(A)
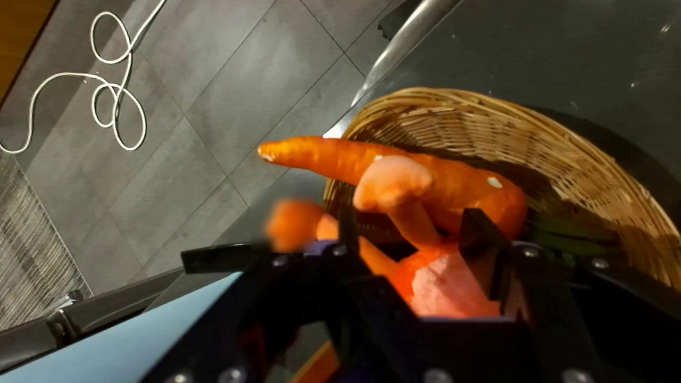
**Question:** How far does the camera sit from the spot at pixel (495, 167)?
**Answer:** 218 millimetres

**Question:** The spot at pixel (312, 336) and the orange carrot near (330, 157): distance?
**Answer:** 179 millimetres

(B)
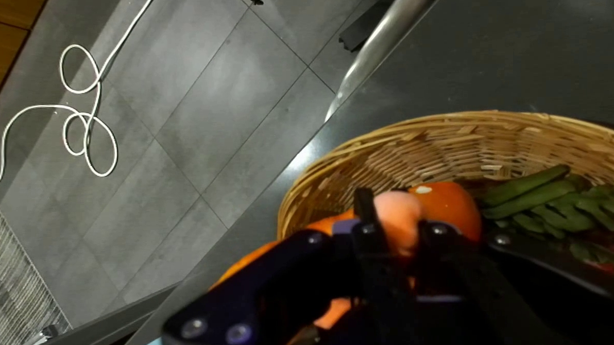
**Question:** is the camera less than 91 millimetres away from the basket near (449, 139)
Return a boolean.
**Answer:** false

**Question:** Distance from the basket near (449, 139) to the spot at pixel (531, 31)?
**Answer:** 92 millimetres

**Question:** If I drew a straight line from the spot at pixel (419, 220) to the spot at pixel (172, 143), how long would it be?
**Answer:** 1424 millimetres

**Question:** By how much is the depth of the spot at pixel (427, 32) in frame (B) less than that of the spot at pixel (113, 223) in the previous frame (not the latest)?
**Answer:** 1464 millimetres

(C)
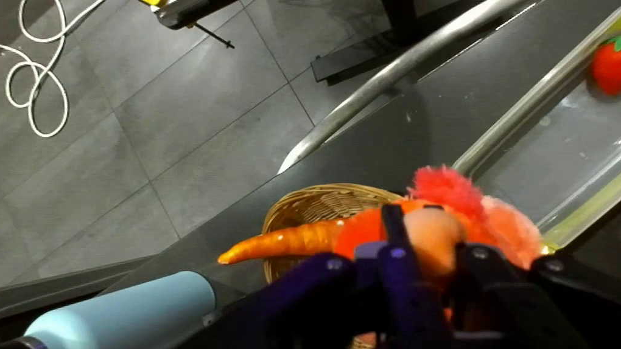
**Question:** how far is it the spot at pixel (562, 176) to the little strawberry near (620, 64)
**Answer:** 108 millimetres

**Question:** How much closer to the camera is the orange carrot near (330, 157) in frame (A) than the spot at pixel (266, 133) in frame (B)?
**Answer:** 1085 millimetres

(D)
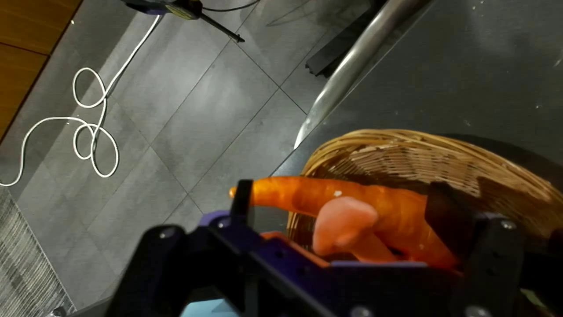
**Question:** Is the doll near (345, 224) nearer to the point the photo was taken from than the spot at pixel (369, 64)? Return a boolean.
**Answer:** true

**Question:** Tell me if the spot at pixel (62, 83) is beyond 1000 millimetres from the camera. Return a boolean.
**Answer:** true

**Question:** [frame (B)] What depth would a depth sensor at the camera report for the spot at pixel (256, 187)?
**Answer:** 1308 millimetres

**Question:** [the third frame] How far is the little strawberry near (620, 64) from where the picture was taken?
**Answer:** 369 millimetres

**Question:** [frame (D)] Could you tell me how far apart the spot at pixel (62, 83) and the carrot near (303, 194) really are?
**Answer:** 1977 millimetres

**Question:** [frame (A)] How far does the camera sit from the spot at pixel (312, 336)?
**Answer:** 315 millimetres

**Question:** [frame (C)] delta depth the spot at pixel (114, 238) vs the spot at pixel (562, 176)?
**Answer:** 1242 millimetres

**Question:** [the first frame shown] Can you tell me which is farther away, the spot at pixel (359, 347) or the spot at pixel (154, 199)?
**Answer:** the spot at pixel (154, 199)

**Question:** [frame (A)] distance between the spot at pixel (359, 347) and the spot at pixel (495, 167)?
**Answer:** 159 millimetres

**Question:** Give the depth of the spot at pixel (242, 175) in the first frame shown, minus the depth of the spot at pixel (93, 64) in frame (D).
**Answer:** -212 millimetres

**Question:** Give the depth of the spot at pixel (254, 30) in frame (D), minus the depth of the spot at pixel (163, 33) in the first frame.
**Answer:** -208 millimetres

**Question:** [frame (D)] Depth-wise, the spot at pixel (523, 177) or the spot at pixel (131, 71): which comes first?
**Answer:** the spot at pixel (523, 177)

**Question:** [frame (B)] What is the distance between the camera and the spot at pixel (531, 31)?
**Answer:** 215 millimetres

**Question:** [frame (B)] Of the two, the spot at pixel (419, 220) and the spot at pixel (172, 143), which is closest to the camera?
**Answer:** the spot at pixel (419, 220)

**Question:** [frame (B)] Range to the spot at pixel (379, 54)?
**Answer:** 331 millimetres

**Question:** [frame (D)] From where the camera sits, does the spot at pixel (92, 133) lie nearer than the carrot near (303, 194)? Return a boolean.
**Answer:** false

